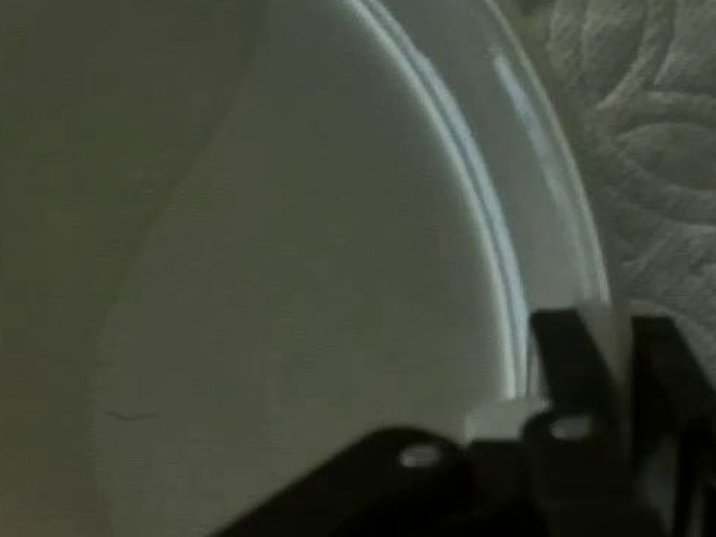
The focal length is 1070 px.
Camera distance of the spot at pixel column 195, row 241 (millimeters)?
219
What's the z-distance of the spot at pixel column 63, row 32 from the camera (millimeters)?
213
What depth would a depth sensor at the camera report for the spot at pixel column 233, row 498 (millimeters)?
229
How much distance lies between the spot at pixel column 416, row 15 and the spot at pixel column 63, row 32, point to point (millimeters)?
77
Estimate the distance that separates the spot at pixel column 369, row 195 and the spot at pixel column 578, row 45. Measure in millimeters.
46
